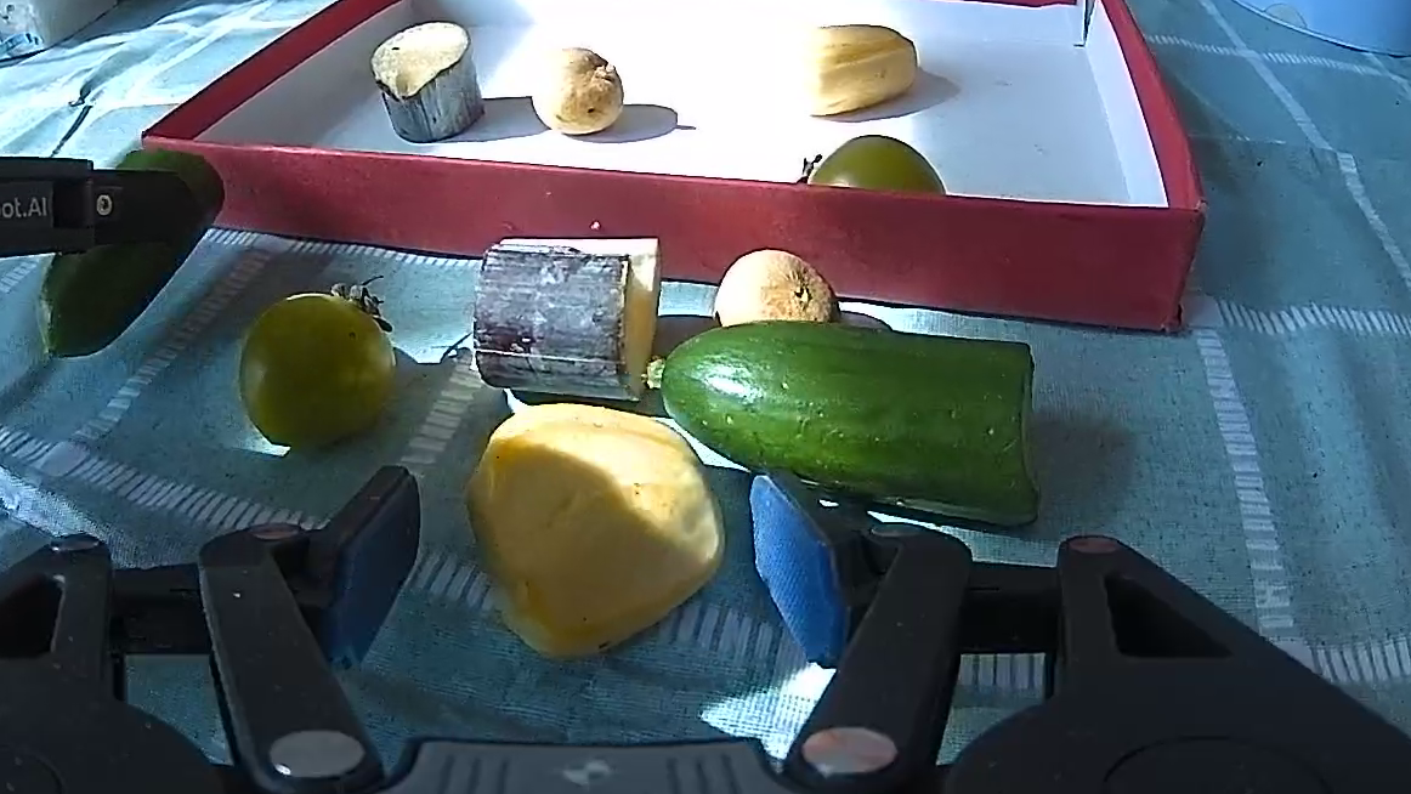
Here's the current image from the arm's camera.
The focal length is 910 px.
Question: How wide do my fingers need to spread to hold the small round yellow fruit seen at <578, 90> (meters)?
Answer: Approximately 0.029 meters

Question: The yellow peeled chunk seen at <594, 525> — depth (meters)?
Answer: Approximately 0.124 meters

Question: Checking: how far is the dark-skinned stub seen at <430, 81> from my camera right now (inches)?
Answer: Approximately 11.7 inches

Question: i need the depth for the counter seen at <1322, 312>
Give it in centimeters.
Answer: Approximately 18.7 centimeters

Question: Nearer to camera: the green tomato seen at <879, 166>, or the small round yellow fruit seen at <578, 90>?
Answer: The green tomato

